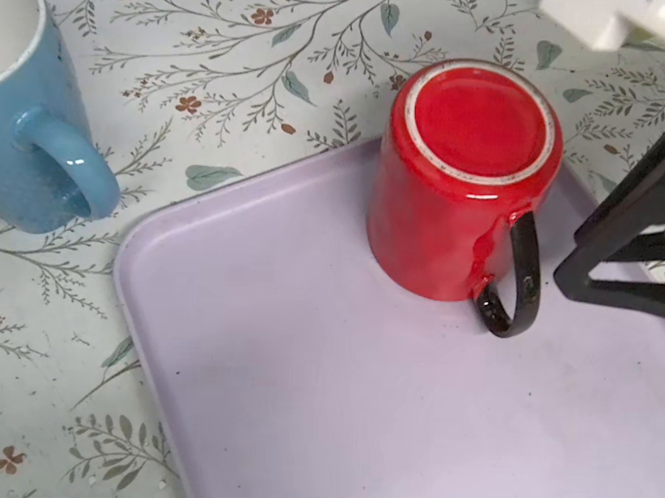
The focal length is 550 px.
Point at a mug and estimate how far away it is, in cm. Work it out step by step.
Pixel: (464, 191)
Edge pixels: (375, 179), (539, 206)
Apparent span = √((539 − 375)² + (206 − 179)²) = 166 px
Real span ≈ 7.8 cm
Distance = focal length × real span / apparent span = 550 × 7.8 / 166 = 25.8 cm
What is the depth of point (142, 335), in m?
0.276
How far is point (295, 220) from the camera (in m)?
0.317
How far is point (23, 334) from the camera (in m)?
0.275
